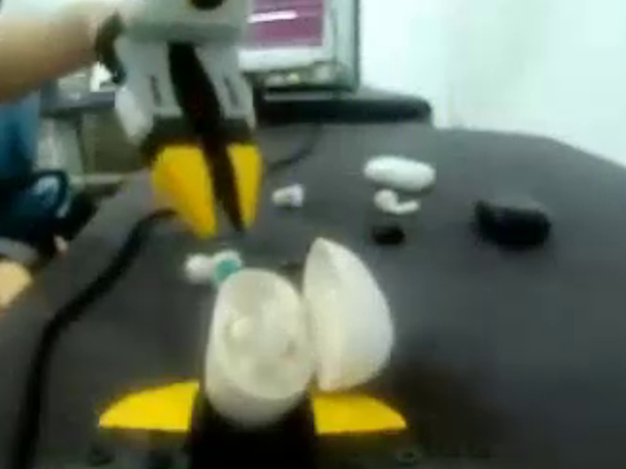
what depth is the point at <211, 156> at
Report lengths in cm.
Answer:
22.8
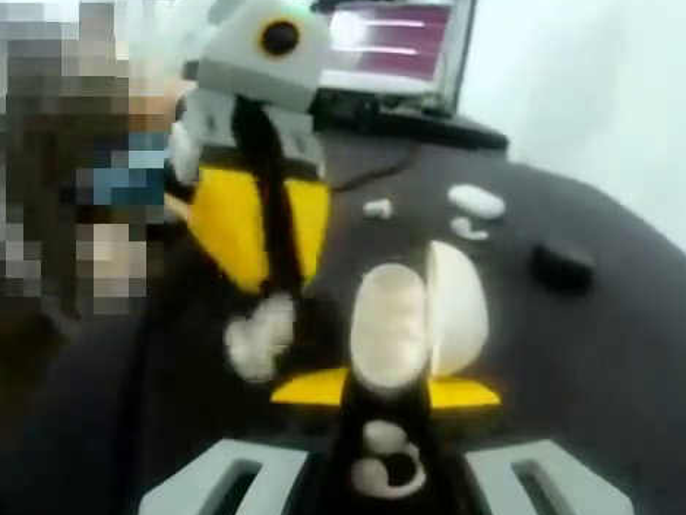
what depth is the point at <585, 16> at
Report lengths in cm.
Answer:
50.0
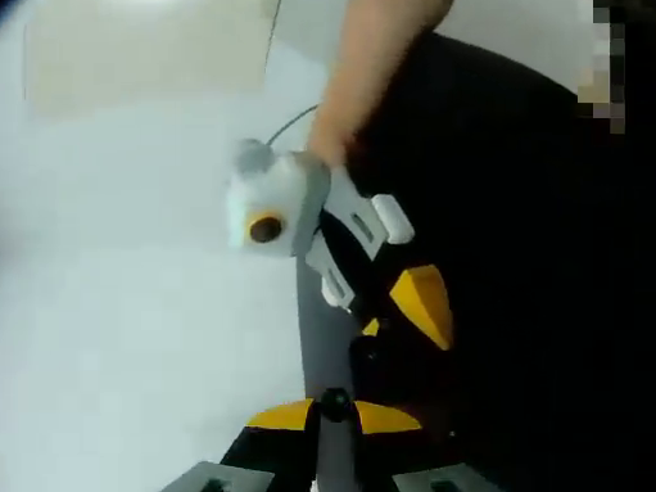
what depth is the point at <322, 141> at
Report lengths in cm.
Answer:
22.5
